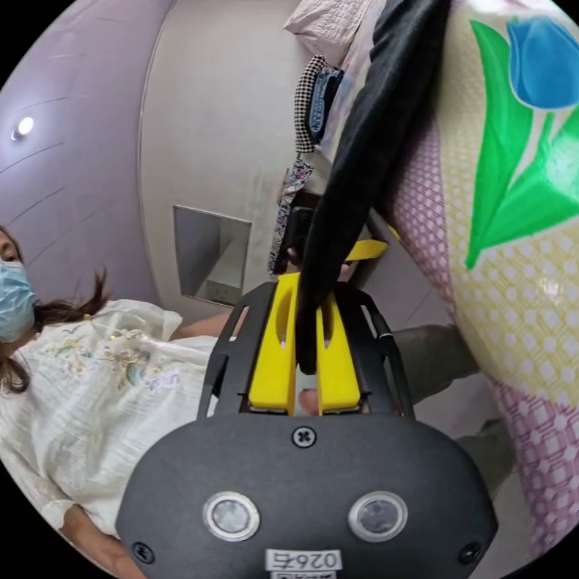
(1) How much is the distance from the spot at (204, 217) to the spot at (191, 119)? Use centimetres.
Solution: In the real scene, the spot at (204, 217) and the spot at (191, 119) are separated by 101cm, point to point.
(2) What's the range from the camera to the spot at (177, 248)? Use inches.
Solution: The spot at (177, 248) is at a depth of 94in.
